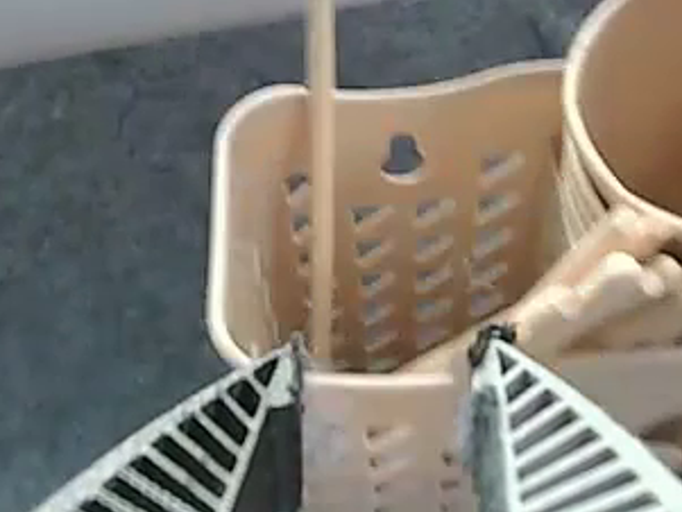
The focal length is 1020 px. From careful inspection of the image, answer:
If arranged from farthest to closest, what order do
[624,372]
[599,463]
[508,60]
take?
[508,60] > [624,372] > [599,463]

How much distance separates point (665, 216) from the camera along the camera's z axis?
166 mm

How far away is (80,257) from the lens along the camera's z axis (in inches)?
15.74

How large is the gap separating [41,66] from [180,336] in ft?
0.55

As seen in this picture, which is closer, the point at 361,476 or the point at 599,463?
the point at 599,463

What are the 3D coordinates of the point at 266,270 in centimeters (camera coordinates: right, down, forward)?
(-1.8, 0.4, 24.7)

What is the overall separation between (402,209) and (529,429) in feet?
0.50

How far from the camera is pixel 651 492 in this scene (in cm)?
9.9

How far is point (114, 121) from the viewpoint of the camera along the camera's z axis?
1.448ft

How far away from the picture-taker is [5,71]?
0.47 meters

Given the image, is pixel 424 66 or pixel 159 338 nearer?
pixel 159 338

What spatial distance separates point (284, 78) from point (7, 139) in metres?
0.12

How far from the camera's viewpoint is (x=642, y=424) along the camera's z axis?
0.693ft

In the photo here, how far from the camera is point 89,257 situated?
1.311 ft

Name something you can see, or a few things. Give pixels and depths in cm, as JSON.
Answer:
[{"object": "basket", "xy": [402, 510], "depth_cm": 24.9}]

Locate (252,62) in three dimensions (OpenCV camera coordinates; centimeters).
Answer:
(-4.0, -8.7, 45.6)

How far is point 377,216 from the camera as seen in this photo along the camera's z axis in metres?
0.26

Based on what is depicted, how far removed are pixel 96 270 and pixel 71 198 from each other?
40 millimetres
